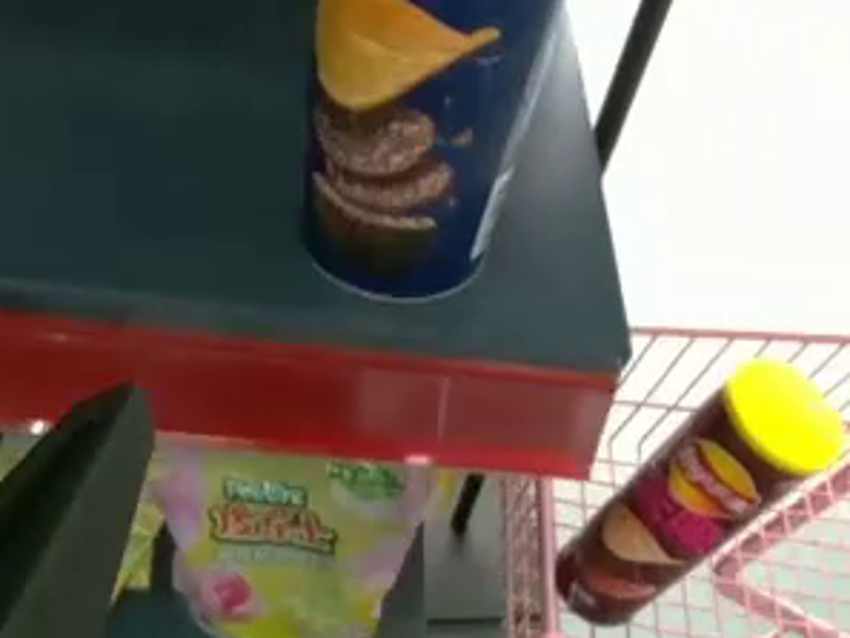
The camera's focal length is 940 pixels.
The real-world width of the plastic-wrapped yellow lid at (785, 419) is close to 66 millimeters.
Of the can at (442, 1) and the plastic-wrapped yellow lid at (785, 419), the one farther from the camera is the plastic-wrapped yellow lid.
